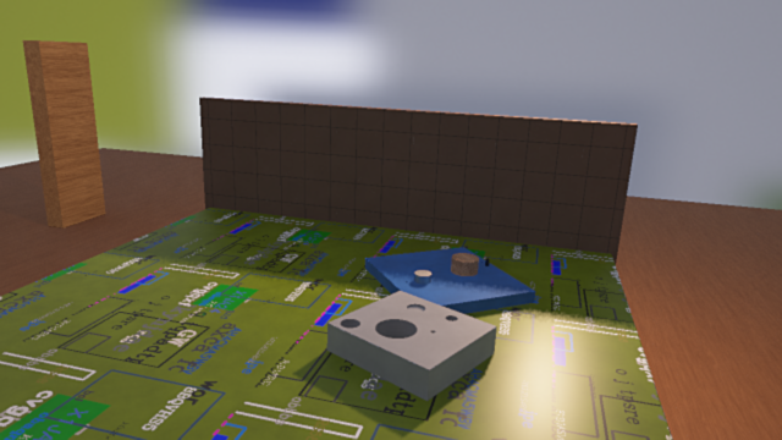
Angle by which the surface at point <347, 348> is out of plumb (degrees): 0°
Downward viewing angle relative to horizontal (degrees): 16°
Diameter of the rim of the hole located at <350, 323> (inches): 1 in
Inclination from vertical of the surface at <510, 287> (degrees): 90°
